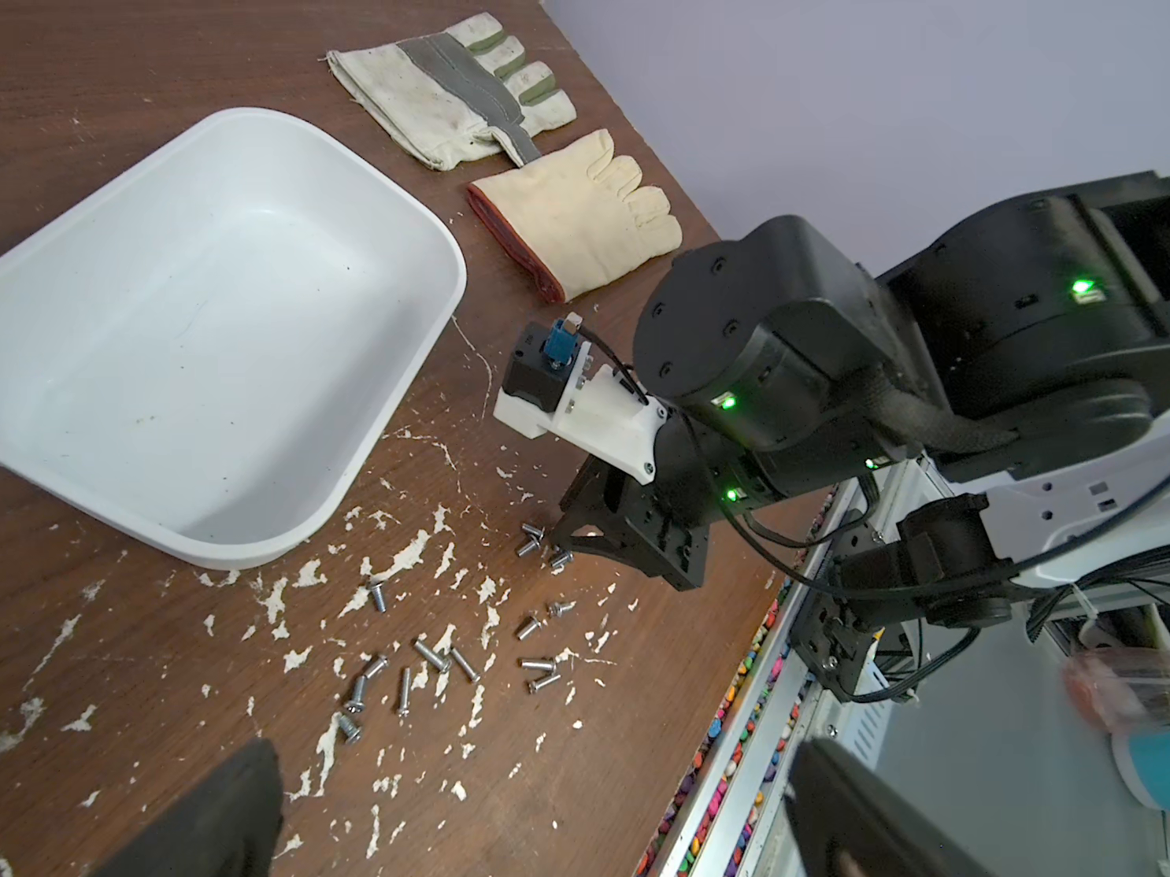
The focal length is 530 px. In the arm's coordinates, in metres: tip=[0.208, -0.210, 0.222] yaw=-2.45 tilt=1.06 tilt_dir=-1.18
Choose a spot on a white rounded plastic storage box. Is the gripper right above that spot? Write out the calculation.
White rounded plastic storage box: at (179, 356)
Where the gripper would land: (330, 781)
Offset right in the picture ~ -0.116 m
Offset up in the picture ~ 0.194 m
Picture right, in the arm's axes = (cos(yaw), sin(yaw)) = (cos(-2.45), sin(-2.45)) = (-0.770, -0.638)
Picture up, in the arm's axes = (-sin(yaw), cos(yaw)) = (0.638, -0.770)
Move = offset right * picture right + offset up * picture up = -0.116 * (-0.770, -0.638) + 0.194 * (0.638, -0.770) = (0.213, -0.075) m
Target = tip + move = (0.208, -0.210) + (0.213, -0.075) = (0.421, -0.285) m
Length of the move = sqrt(0.213**2 + (-0.075)**2) = 0.226 m
Lined up (within 0.02 m)? 0.226 >= 0.02, so no
